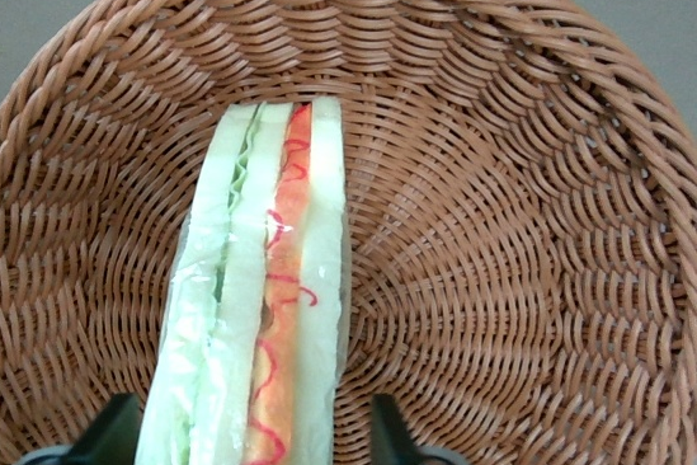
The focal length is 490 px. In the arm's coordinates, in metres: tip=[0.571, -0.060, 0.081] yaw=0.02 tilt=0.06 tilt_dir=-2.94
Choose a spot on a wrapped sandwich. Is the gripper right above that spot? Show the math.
Wrapped sandwich: at (260, 361)
Spot straight below the gripper: (257, 409)
Error right in the image: about 0.005 m
Error up in the image: about 0.029 m
Image right, in the arm's axes = (cos(yaw), sin(yaw)) = (cos(0.02), sin(0.02)) = (1.000, 0.020)
Image up, in the arm's axes = (-sin(yaw), cos(yaw)) = (-0.020, 1.000)
Move = error right * image right + error up * image up = 0.005 * (1.000, 0.020) + 0.029 * (-0.020, 1.000) = (0.004, 0.029) m
Goal = tip + move = (0.571, -0.060) + (0.004, 0.029) = (0.575, -0.031) m
Distance to move = sqrt(0.004^2 + 0.029^2) = 0.029 m
Lined up (within 0.02 m)? 0.029 >= 0.02, so no
